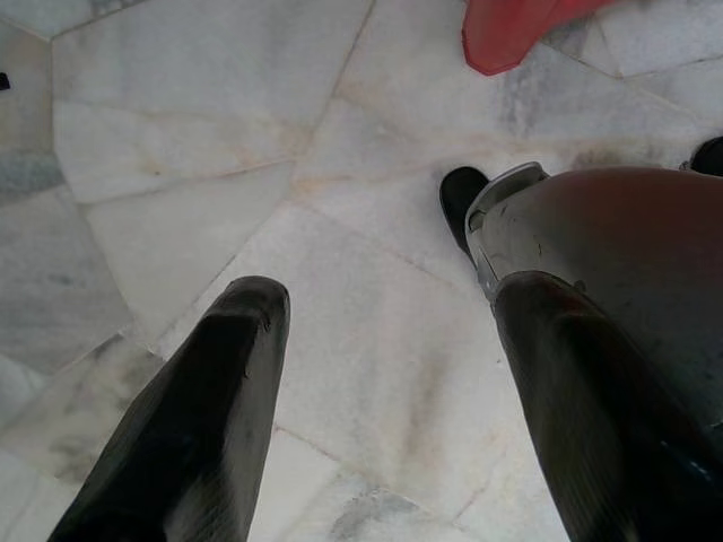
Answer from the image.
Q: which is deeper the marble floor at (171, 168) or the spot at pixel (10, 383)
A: It's the spot at pixel (10, 383).
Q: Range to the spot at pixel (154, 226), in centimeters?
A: Somewhere near 65.4 centimeters.
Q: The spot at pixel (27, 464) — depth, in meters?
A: 0.772 meters, roughly.
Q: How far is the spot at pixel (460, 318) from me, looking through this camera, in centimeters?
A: Approximately 62.2 centimeters.
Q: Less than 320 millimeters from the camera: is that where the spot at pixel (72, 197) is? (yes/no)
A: No.
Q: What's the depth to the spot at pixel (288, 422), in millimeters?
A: Looks like 681 millimeters.
